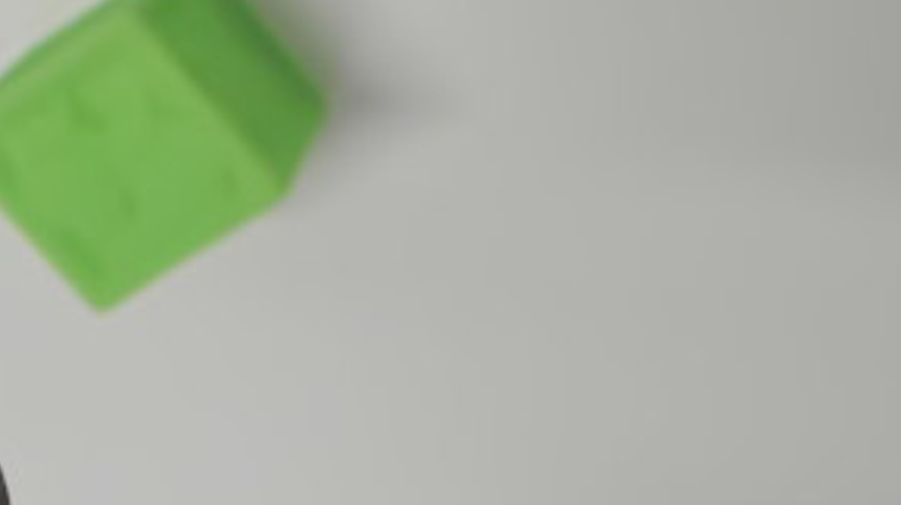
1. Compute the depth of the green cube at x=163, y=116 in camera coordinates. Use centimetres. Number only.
34.5
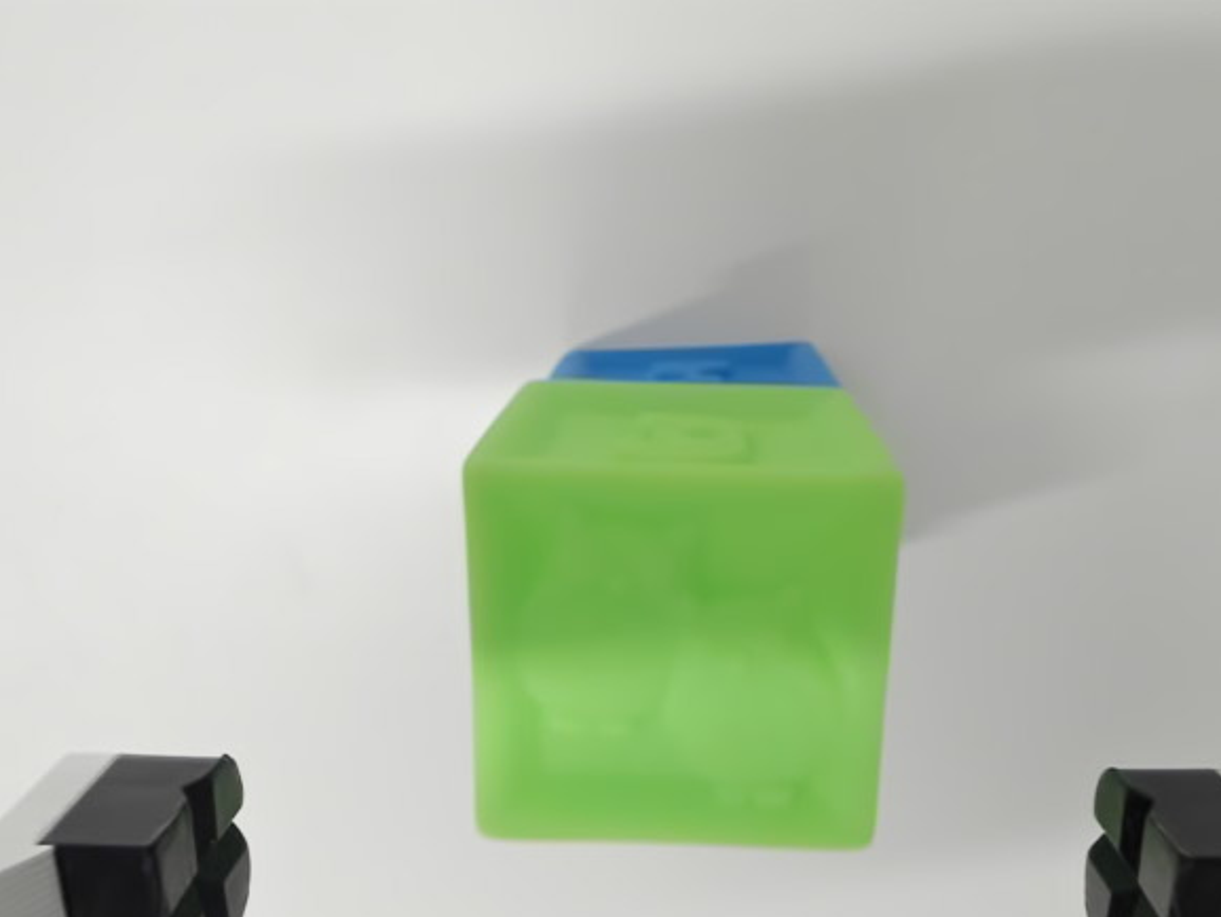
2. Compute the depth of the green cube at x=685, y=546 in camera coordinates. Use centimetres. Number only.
13.4
